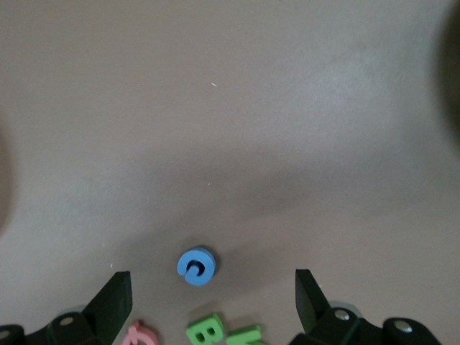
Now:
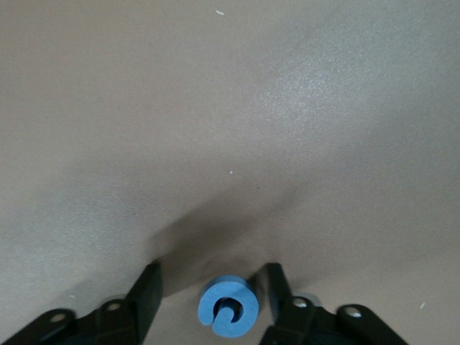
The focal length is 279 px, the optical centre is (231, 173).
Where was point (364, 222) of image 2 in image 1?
[289, 228]
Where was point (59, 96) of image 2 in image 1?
[110, 122]
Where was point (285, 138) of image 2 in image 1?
[245, 168]
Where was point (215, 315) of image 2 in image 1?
[187, 270]
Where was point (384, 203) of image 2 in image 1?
[303, 218]
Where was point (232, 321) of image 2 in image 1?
[197, 275]
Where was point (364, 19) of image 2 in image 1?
[305, 100]
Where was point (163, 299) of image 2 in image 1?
[158, 255]
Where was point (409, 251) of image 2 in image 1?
[316, 251]
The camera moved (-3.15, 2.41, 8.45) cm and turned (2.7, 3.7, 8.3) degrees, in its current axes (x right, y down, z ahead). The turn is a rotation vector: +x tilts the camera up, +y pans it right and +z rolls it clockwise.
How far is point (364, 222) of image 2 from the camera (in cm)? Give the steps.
Match in image 1: (289, 228)
Lens distortion: small
Corrected for the turn = (289, 228) rotated by (-2.7, -3.7, -8.3) degrees = (279, 233)
Parallax in x = 279 - 364 = -85 px
Pixels from centre = 279 - 231 = 48 px
Depth = (focal length · move right - pixels from centre · move ahead) / parallax = (279 · (-3.15) - 48 · 8.45) / (-85) = (-878.85 - 405.6) / (-85) = -1284.45 / (-85) = 15.1 cm
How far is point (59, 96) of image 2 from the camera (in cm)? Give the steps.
Match in image 1: (110, 122)
Lens distortion: small
Corrected for the turn = (110, 122) rotated by (-2.7, -3.7, -8.3) degrees = (83, 154)
Parallax in y = 154 - 96 = 58 px
Pixels from centre = 154 - 173 = -19 px
Depth = (focal length · move down - pixels from centre · move ahead) / parallax = (279 · 2.41 - (-19) · 8.45) / 58 = (672.39 - (-160.55)) / 58 = 832.94 / 58 = 14.4 cm
